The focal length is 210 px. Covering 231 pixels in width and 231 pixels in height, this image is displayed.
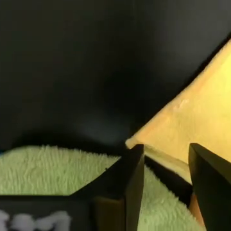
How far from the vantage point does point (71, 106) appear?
133 millimetres

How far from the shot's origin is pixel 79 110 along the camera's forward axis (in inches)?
5.23

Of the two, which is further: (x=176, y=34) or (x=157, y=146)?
(x=157, y=146)

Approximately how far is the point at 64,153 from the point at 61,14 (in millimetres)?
80

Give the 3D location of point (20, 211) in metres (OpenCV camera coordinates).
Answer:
(-0.016, 0.017, 0.038)

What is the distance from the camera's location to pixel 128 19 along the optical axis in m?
0.113

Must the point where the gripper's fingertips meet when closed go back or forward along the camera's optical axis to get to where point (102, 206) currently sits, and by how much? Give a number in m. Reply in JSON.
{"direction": "back", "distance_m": 0.066}

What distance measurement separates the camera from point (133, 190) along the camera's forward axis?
0.071 metres

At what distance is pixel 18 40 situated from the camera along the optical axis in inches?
4.87

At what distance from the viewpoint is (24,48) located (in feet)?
0.408

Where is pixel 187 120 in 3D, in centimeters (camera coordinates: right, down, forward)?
(4.6, 0.3, 12.8)

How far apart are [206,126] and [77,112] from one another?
0.083m

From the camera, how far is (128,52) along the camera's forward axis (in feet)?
0.390

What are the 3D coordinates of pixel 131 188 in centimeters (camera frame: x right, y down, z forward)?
(0.5, 2.4, 6.6)

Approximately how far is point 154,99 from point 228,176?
2.76 inches

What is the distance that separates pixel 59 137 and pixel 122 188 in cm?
8.7

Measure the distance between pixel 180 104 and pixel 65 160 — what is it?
79 mm

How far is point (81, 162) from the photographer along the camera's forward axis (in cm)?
13.2

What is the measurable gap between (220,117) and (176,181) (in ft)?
0.178

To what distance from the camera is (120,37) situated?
117 mm

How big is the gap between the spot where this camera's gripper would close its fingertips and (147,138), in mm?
28

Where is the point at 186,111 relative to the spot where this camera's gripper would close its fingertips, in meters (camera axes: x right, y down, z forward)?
(0.018, -0.022, 0.020)

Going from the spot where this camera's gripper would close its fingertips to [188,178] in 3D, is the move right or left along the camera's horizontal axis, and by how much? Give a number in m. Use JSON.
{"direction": "right", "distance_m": 0.025}
